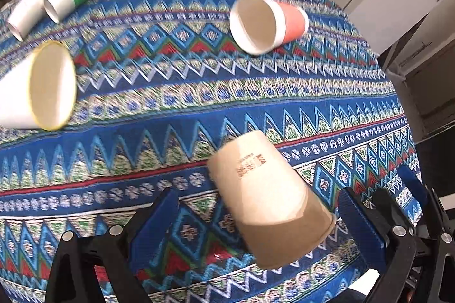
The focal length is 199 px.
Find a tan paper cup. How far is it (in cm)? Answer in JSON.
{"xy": [270, 203], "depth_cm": 11.1}
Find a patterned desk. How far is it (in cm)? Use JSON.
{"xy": [192, 103], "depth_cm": 17.9}
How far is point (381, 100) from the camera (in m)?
0.331
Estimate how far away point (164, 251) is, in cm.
12.2
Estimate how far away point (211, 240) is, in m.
0.141
